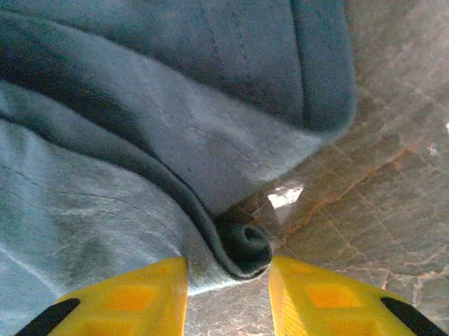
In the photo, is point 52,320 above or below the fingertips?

below

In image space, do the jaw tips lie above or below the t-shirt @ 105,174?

below

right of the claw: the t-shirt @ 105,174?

no

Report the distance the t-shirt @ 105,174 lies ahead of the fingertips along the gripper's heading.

approx. 0.4 inches

